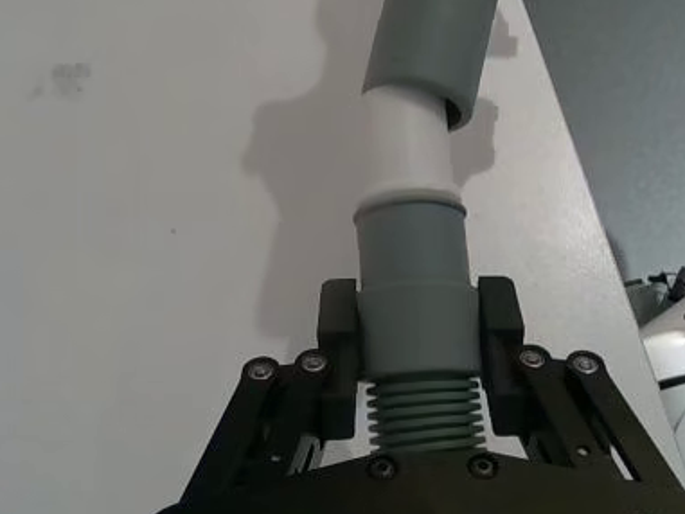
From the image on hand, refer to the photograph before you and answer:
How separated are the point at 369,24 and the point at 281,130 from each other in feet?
0.204

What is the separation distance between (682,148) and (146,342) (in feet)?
2.985

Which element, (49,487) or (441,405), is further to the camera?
(49,487)

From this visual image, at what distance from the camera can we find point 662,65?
3.267 feet

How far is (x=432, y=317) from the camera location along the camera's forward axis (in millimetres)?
148

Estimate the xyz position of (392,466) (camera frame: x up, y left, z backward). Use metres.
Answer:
(-0.033, -0.008, -0.112)

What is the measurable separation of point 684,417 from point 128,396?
0.459m

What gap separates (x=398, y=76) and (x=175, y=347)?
0.386 ft

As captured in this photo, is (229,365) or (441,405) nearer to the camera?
(441,405)

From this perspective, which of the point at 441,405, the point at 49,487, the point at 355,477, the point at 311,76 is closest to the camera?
the point at 355,477

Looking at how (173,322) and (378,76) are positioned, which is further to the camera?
(173,322)

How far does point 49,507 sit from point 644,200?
872mm

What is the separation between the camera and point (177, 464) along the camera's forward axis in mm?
215

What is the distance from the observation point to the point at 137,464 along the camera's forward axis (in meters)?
0.215

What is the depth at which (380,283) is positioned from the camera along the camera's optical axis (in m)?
0.153

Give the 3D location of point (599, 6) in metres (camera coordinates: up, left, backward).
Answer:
(0.384, -0.393, -1.038)

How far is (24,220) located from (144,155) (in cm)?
4.6

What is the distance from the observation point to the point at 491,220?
0.812ft

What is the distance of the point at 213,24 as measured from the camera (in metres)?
0.284

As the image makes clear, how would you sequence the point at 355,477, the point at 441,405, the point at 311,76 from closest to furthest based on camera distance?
the point at 355,477 < the point at 441,405 < the point at 311,76

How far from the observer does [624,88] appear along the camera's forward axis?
0.982 metres

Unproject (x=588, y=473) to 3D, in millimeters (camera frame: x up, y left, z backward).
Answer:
(-34, -39, -109)

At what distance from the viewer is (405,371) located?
0.145 m
